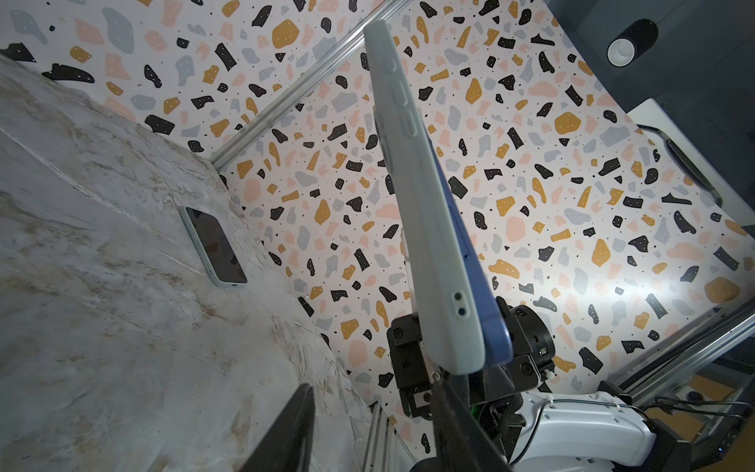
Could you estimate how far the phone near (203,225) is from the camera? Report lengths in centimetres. 45.6 centimetres
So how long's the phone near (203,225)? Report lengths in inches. 5.9 inches
